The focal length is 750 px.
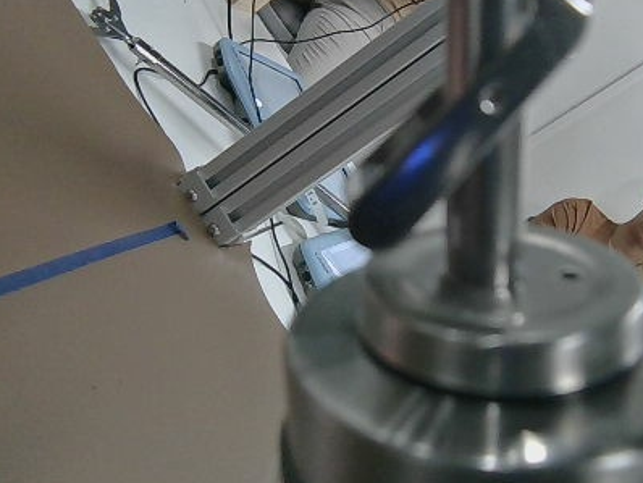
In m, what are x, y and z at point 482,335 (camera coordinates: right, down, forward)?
(0.030, 0.018, 0.139)

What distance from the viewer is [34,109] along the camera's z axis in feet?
1.740

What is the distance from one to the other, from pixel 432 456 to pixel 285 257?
2.567 ft

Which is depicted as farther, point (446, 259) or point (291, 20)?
point (291, 20)

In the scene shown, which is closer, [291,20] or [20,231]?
[20,231]

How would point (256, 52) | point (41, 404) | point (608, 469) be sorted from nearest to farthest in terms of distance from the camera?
point (608, 469) → point (41, 404) → point (256, 52)

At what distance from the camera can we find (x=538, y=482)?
129 mm

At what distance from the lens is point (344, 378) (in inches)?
6.05

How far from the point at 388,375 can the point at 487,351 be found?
23mm

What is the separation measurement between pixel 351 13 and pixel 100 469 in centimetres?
129.2

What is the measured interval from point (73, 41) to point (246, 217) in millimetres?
197

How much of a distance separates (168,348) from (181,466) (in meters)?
0.081

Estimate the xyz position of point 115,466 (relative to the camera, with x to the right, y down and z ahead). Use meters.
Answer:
(-0.111, 0.122, 0.425)

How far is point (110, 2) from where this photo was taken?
89.1 cm

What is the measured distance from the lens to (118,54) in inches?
33.34

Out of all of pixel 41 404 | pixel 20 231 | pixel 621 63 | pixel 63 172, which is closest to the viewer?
pixel 41 404

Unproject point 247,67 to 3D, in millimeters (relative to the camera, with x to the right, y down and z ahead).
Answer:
(-104, -249, 1071)

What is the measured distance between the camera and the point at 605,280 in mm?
158

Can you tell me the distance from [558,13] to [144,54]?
0.790 m

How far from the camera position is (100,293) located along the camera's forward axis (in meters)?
0.486

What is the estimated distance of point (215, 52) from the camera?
1.051m

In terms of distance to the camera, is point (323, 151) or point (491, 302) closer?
point (491, 302)

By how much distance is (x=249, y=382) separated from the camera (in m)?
0.557
